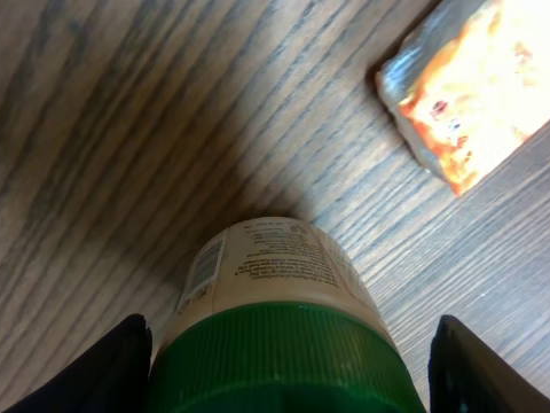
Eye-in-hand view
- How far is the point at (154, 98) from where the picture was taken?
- 0.124 m
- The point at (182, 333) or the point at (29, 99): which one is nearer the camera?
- The point at (182, 333)
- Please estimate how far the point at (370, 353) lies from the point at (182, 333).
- 0.040 m
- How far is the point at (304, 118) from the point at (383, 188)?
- 0.048 m
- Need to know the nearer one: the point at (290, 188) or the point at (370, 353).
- The point at (370, 353)
